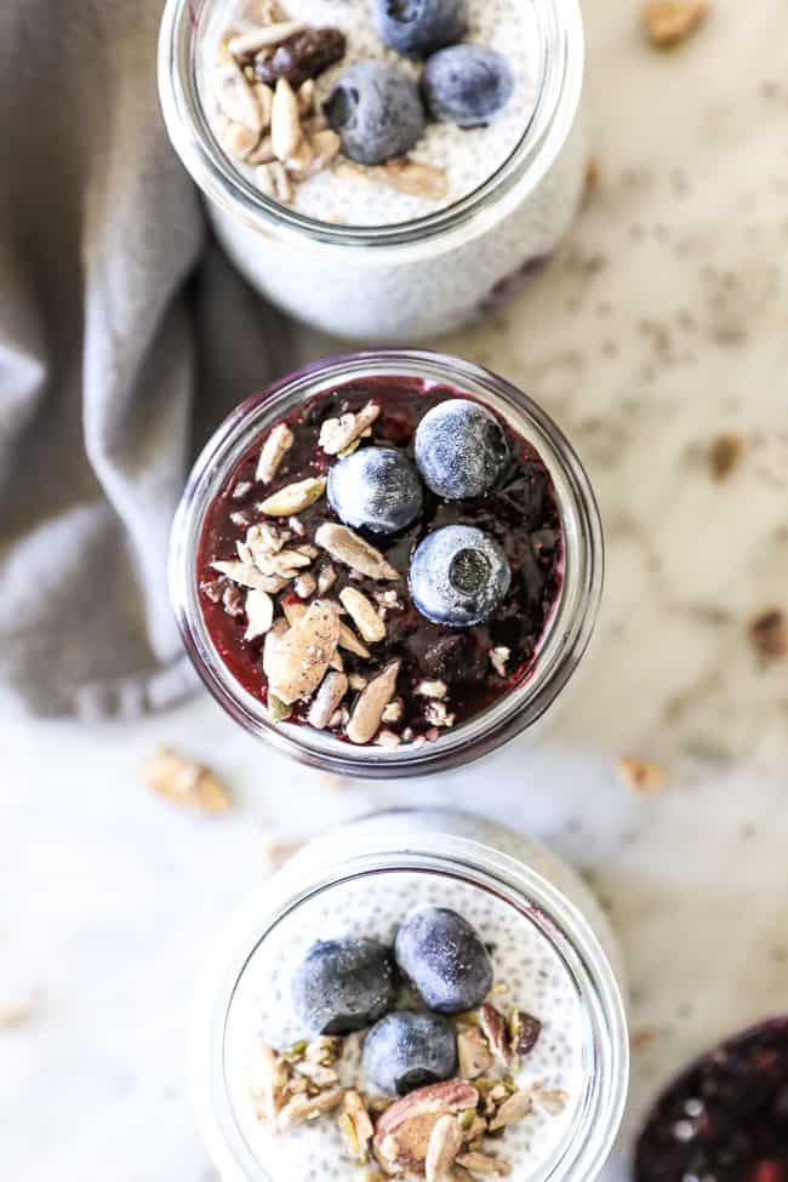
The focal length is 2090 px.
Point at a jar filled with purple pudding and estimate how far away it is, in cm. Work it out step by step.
Location: (386, 561)
Edges: (186, 641), (589, 489)
Size in pixels = sqrt((589 - 186)**2 + (641 - 489)**2) = 431 px
Physical size ~ 6.9 cm
Distance = focal length * physical size / size in pixels = 2090 * 6.9 / 431 = 33.5 cm
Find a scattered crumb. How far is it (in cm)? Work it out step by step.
Location: (186, 782)
Edges: (148, 761), (232, 805)
Size in pixels = sqrt((232 - 148)**2 + (805 - 761)**2) = 95 px
Physical size ~ 1.8 cm
Distance = focal length * physical size / size in pixels = 2090 * 1.8 / 95 = 39.6 cm
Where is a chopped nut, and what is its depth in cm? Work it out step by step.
Location: (418, 1123)
Edges: (380, 1159), (464, 1080)
Size in pixels = sqrt((464 - 380)**2 + (1159 - 1080)**2) = 115 px
Physical size ~ 1.9 cm
Distance = focal length * physical size / size in pixels = 2090 * 1.9 / 115 = 34.5 cm
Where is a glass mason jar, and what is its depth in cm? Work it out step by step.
Location: (555, 633)
Edges: (184, 495), (592, 629)
Size in pixels = sqrt((592 - 184)**2 + (629 - 495)**2) = 429 px
Physical size ~ 7.1 cm
Distance = focal length * physical size / size in pixels = 2090 * 7.1 / 429 = 34.6 cm
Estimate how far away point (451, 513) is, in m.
0.33
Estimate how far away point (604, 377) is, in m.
0.40
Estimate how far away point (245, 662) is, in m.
0.34
